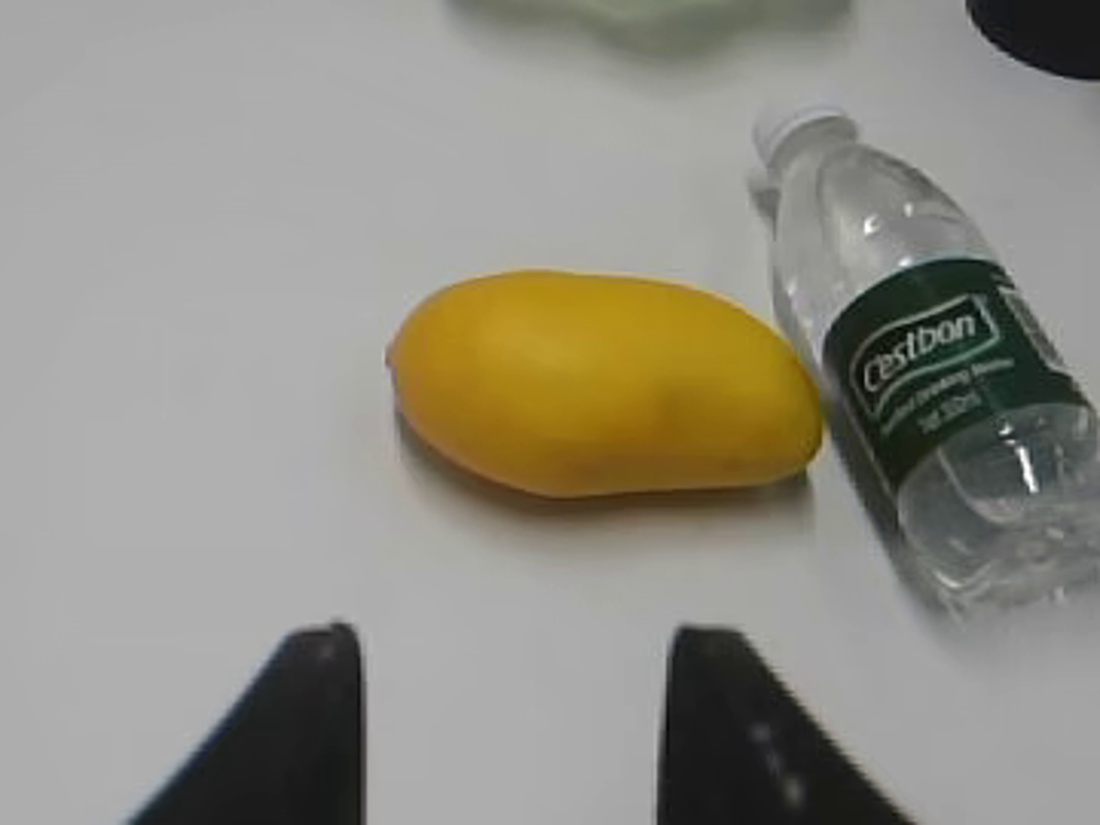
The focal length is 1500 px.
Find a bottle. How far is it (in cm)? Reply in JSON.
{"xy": [1009, 481], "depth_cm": 39.2}
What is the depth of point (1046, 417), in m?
0.394
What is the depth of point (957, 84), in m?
0.570
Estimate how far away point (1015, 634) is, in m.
0.412
